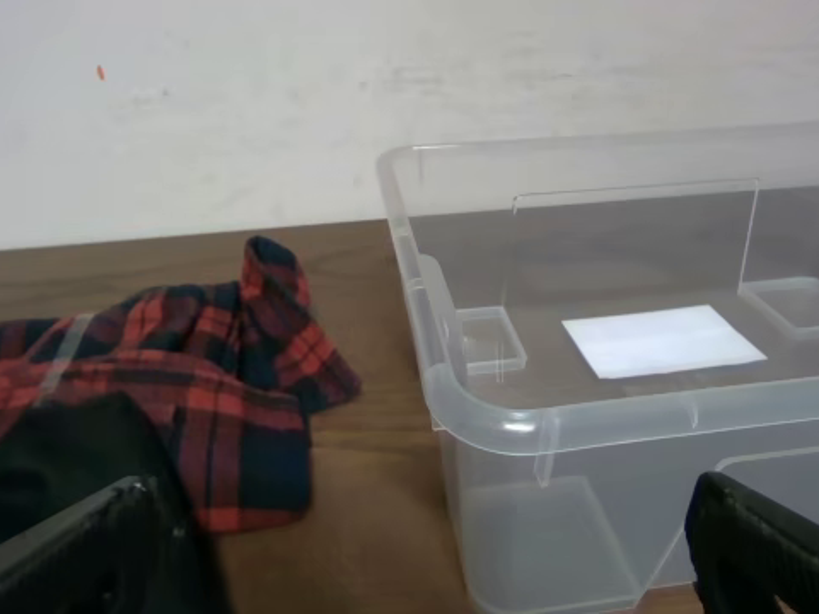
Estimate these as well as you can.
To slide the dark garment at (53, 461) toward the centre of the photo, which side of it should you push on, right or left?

left

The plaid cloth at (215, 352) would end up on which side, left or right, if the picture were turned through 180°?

right

